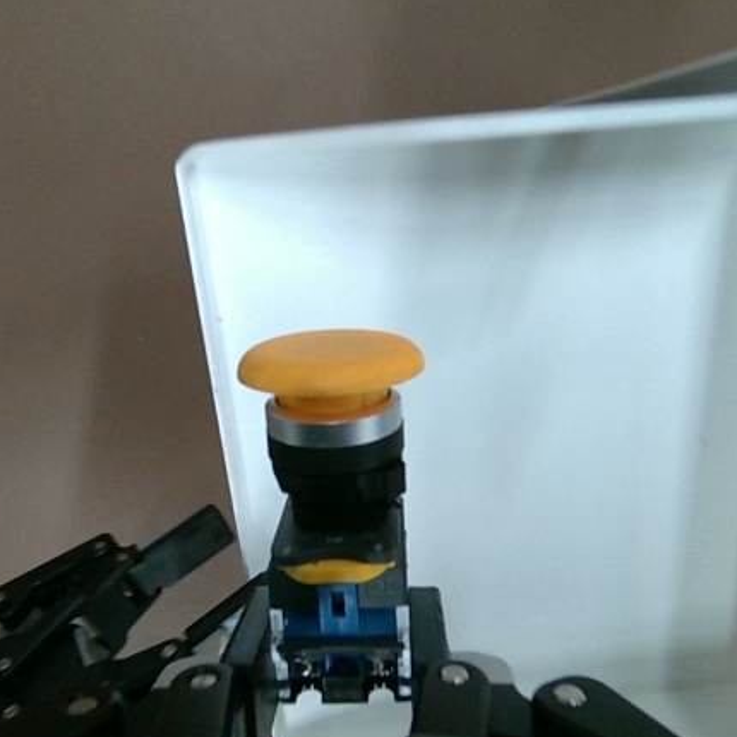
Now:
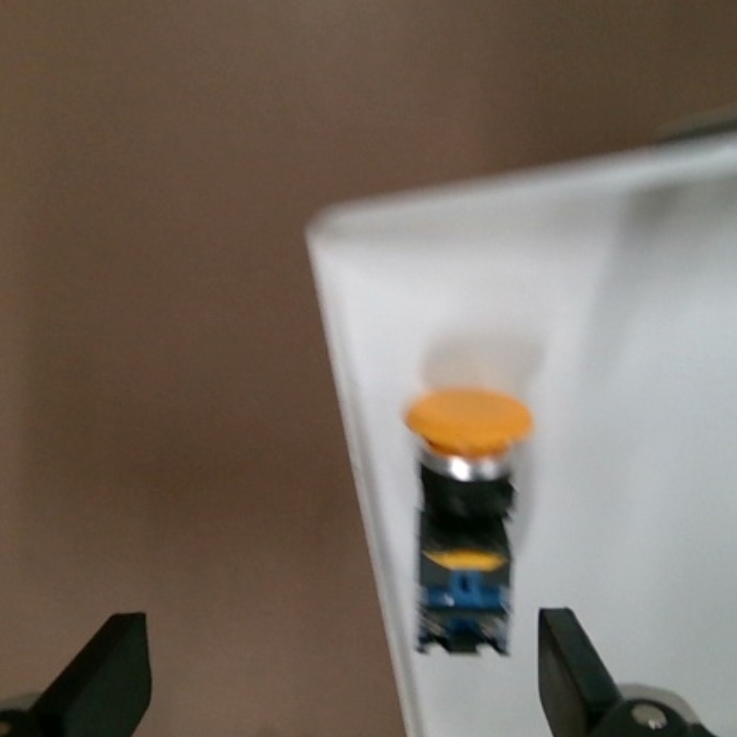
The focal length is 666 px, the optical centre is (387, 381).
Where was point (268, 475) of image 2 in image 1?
[151, 412]
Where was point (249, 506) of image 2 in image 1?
[131, 442]
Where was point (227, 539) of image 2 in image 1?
[107, 473]
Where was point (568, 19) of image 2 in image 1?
out of view
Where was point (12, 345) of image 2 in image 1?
out of view
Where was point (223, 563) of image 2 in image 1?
[103, 496]
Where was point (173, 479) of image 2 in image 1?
[55, 411]
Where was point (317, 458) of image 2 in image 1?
[201, 398]
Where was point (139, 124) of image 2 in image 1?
[30, 48]
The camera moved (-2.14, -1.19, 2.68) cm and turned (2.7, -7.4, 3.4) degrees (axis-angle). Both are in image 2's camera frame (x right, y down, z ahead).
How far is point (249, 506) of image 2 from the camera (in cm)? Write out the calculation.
Match in image 1: (131, 442)
Lens distortion: small
Without the rotation = (131, 442) rotated by (-2.7, 7.4, -3.4) degrees = (229, 483)
Disparity in y = 483 - 506 = -23 px
Pixels from centre = 483 - 381 = 102 px
Depth = (focal length · move down - pixels from centre · move ahead) / disparity = (666 · (-1.19) - 102 · 2.68) / (-23) = (-792.54 - 273.36) / (-23) = -1065.9 / (-23) = 46.3 cm
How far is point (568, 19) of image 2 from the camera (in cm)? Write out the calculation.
Match in image 1: out of view, so can't triangulate
Estimated depth ≈ 37.6 cm
